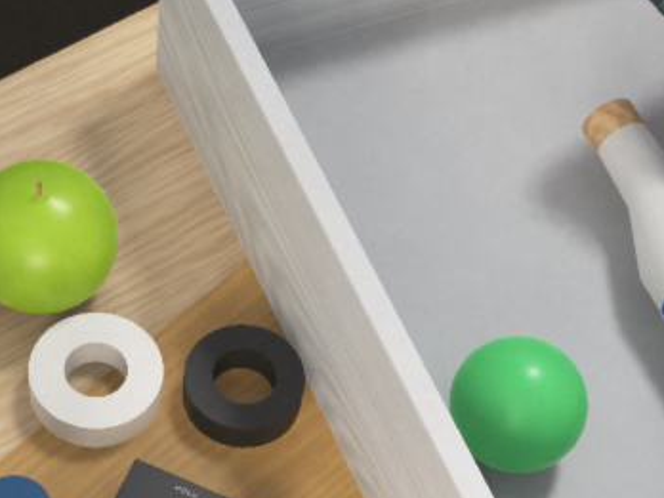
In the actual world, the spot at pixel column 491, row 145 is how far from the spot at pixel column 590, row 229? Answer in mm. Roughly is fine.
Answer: 74 mm
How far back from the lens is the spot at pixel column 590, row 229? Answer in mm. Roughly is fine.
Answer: 1015 mm
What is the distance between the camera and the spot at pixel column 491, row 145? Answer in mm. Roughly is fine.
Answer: 1040 mm
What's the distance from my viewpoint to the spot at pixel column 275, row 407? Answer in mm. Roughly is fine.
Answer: 911 mm
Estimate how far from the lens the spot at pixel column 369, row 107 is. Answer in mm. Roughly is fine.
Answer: 1047 mm
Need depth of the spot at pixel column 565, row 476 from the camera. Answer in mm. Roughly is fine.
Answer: 926 mm
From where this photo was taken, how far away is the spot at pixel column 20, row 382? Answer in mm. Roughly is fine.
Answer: 926 mm
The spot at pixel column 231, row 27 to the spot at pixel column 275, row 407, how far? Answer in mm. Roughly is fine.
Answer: 188 mm
